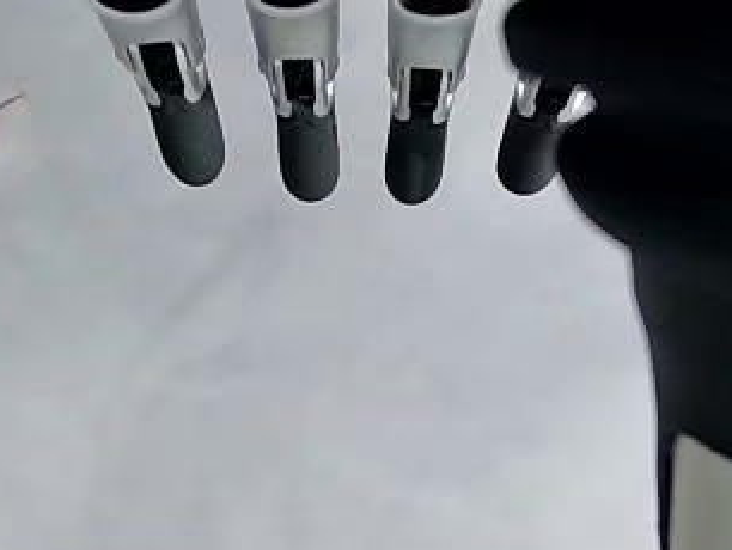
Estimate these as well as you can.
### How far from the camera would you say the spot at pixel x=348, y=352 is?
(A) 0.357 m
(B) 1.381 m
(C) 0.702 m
A

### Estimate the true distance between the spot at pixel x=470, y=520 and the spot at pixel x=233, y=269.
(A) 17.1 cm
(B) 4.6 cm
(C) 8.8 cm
A

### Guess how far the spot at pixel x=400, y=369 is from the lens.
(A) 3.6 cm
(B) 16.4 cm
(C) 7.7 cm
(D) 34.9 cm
D

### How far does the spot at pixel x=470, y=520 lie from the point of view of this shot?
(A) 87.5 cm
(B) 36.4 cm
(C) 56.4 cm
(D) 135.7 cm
B

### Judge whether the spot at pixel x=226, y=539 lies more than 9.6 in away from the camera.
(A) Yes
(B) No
A

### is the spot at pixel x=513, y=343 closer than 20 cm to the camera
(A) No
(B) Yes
A

